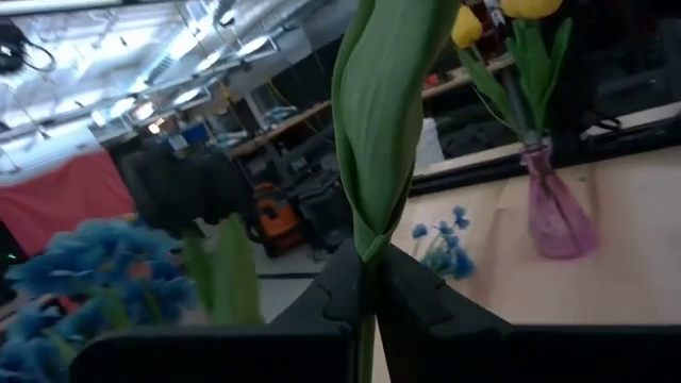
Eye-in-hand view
Question: Estimate the real-world distance between point (465, 193) and point (616, 189). Measure in cm. Round it.
Answer: 26

Question: Ranking point (271, 40) and point (465, 193) by distance from the camera, which comes out farther?
Answer: point (271, 40)

Question: Give the 3D distance separating point (491, 189) and point (271, 40). Measure in cm. Round it.
Answer: 483

Question: What distance is point (616, 189) from the camera at in cm? Round it.
Answer: 49

